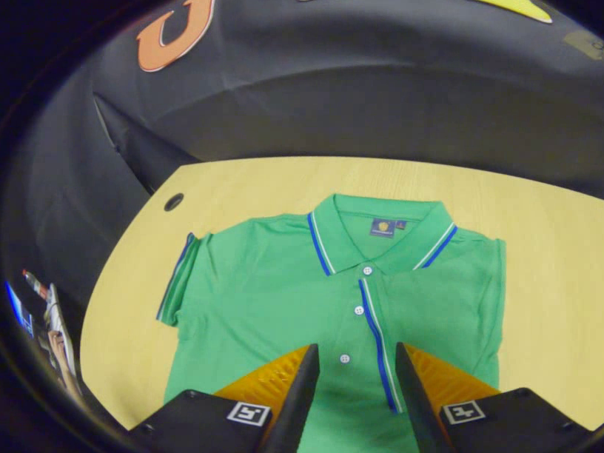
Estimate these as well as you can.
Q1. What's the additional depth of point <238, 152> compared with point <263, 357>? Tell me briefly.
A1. About 28.6 cm.

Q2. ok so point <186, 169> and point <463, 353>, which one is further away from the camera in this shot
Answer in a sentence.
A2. Point <186, 169>, it's more distant.

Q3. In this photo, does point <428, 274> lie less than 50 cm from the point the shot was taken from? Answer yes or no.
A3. Yes.

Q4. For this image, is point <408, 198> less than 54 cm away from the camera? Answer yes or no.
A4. Yes.

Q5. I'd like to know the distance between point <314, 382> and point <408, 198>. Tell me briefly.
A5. Somewhere around 27.4 cm.

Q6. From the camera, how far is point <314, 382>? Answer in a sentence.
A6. It's about 11.4 cm away.

